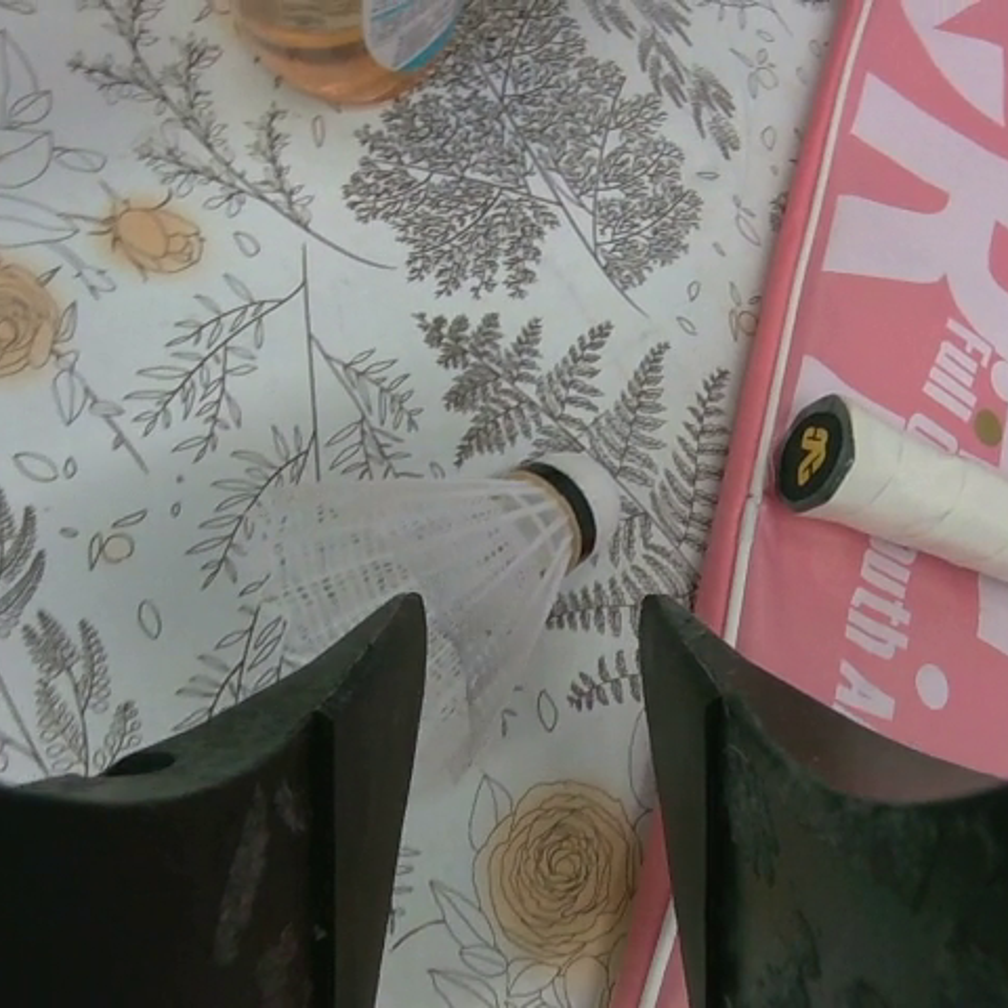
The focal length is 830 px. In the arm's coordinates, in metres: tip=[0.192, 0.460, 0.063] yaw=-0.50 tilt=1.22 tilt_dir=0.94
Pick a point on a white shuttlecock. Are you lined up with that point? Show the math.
White shuttlecock: at (481, 547)
Where the gripper would land if it went straight down: (472, 653)
Offset right in the image ≈ 0.000 m
Offset up in the image ≈ 0.023 m
Image right, in the arm's axes = (cos(yaw), sin(yaw)) = (cos(-0.50), sin(-0.50)) = (0.878, -0.479)
Image up, in the arm's axes = (-sin(yaw), cos(yaw)) = (0.479, 0.878)
Move = offset right × image right + offset up × image up = 0.000 × (0.878, -0.479) + 0.023 × (0.479, 0.878) = (0.011, 0.020) m
Target = tip + move = (0.192, 0.460) + (0.011, 0.020) = (0.203, 0.480) m
Length of the move = √(0.011² + 0.020²) = 0.023 m
Lined up (within 0.02 m)? 0.023 ≥ 0.02, so no
